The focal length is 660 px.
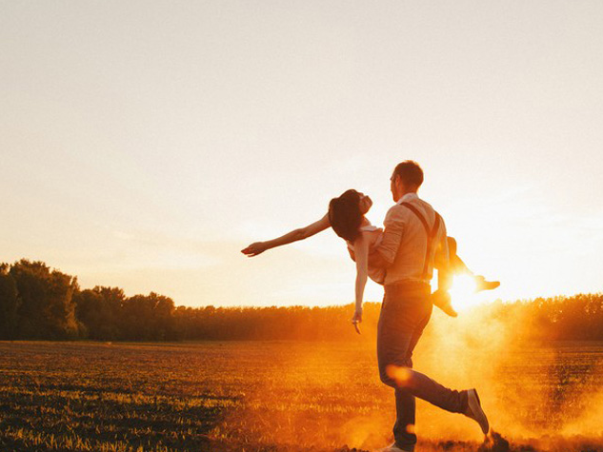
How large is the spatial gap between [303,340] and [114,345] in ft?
81.0

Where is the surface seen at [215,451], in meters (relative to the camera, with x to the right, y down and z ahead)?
(-0.84, 2.33, 7.13)

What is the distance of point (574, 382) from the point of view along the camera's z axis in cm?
1588

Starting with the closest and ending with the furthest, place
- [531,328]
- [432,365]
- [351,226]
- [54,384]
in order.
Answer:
[351,226]
[432,365]
[54,384]
[531,328]

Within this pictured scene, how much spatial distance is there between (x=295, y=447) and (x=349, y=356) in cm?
3166

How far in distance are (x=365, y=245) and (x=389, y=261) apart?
28 centimetres

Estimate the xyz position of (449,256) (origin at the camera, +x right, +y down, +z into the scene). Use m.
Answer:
(1.39, 0.29, 6.05)

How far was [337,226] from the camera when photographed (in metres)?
5.74

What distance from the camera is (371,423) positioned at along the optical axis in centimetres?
887

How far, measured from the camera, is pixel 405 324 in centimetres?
584

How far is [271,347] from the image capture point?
185 feet

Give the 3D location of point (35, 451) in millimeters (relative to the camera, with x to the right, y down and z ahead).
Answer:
(-2652, 2294, 7313)

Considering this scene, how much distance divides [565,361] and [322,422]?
20412 millimetres

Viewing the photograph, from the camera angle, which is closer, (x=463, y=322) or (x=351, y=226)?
(x=351, y=226)

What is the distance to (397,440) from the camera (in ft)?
19.7

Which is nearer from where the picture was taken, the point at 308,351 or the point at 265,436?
the point at 265,436

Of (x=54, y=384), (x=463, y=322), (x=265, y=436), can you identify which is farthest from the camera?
(x=54, y=384)

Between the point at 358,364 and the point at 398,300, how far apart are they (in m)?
22.3

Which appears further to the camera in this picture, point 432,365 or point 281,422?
point 432,365

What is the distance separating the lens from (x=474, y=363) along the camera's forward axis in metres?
16.0

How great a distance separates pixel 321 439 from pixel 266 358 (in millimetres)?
28402

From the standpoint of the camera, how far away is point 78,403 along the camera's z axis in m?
12.2

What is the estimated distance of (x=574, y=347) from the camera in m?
42.8
